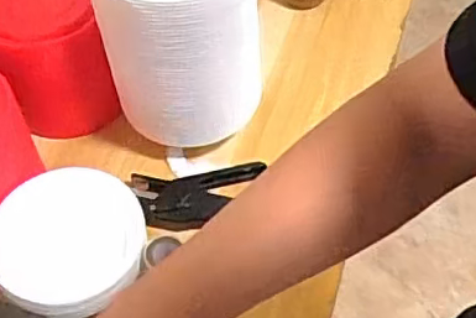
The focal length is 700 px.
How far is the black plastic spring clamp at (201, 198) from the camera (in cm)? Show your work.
Edge pixels: (127, 183), (265, 169)
Physical span ≈ 15.7 cm
Span in the image = √((265 - 127)² + (183 - 169)²) = 139 px
Depth = focal length · physical span / span in the image = 700 · 15.7 / 139 = 79.1 cm
